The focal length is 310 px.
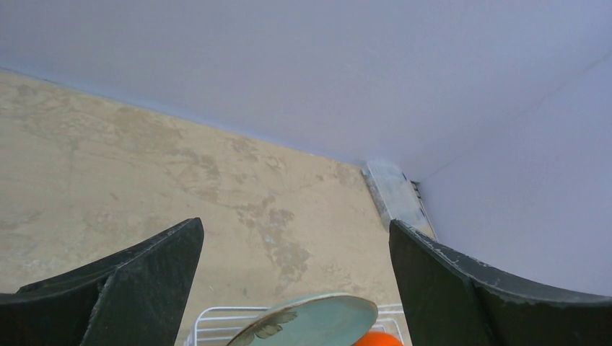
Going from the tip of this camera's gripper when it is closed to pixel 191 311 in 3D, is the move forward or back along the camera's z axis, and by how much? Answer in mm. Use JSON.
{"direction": "forward", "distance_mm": 277}

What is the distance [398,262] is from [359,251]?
1.904ft

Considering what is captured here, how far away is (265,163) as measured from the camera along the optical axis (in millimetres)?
672

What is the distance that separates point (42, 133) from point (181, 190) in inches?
8.04

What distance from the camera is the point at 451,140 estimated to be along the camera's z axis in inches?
35.20

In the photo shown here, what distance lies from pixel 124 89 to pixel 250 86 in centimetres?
22.0

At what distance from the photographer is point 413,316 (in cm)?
11.3

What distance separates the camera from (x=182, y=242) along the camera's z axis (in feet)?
0.41

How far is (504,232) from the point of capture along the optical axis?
0.84 metres

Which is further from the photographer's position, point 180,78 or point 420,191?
point 420,191

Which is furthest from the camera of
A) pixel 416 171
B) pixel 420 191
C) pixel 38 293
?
pixel 420 191

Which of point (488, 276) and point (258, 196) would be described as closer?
point (488, 276)

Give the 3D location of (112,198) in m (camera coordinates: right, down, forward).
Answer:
(-0.285, 0.035, 0.446)

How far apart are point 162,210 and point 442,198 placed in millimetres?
838

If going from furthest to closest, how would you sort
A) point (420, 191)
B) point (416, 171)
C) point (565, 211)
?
point (420, 191), point (416, 171), point (565, 211)

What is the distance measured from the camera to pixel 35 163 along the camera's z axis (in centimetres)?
41.3

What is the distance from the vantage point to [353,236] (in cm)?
70.9

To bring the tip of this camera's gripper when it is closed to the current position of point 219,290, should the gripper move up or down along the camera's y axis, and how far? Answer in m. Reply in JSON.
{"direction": "down", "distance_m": 0.150}

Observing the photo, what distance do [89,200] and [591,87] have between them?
3.500ft

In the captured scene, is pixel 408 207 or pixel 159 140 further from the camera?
pixel 408 207

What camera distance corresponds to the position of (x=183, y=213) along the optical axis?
500 mm

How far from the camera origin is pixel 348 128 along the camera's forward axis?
2.485 ft

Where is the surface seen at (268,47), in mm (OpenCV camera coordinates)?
(-72, -218, 536)

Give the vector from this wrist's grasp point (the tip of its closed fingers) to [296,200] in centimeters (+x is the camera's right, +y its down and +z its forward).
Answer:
(-2.0, 3.2, 51.7)

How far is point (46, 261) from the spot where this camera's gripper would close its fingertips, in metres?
0.38

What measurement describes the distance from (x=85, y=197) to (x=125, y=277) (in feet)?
1.40

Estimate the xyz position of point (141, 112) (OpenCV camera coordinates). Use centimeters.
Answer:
(-30.4, -11.1, 55.8)
